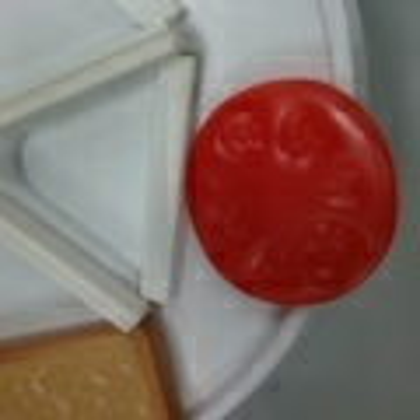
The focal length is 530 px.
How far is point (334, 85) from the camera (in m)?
0.15
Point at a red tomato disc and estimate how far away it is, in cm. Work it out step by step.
Pixel: (292, 187)
Opposite edges: (292, 82), (292, 306)
Apparent size = 306 - 82 = 224 px
True size ≈ 6.7 cm
Depth = focal length · true size / apparent size = 530 · 6.7 / 224 = 15.9 cm
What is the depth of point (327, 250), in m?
0.16
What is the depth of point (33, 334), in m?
0.20
